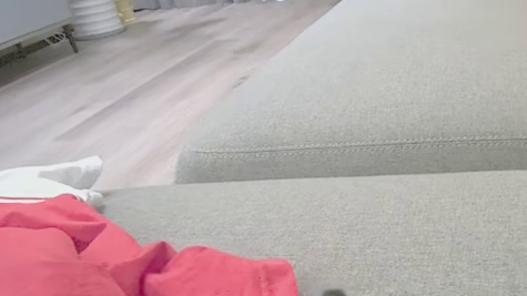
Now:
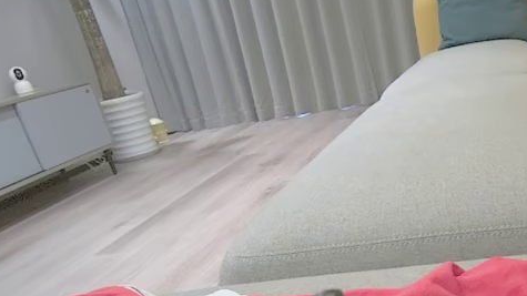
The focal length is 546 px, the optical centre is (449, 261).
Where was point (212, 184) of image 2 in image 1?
[181, 70]
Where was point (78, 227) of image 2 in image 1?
[35, 110]
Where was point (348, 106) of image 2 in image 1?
out of view
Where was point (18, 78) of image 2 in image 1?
out of view
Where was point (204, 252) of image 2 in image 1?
[170, 144]
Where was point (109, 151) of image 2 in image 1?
[69, 27]
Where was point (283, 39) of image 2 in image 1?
out of view
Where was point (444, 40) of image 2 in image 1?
out of view
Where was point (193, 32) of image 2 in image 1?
out of view
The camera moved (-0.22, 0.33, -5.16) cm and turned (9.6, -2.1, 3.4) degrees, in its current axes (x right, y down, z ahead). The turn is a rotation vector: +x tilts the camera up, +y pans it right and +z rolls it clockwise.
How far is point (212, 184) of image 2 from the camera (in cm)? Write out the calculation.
In image 1: (181, 70)
Lens distortion: small
Corrected for the turn = (181, 70) rotated by (-9.6, 2.1, -3.4) degrees = (208, 185)
Parallax in x = 208 − 212 = -4 px, too small to triangulate
Depth ≈ 245.4 cm
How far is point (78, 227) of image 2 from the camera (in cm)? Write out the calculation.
In image 1: (35, 110)
Lens distortion: too large to triangulate
Depth ≈ 215.5 cm
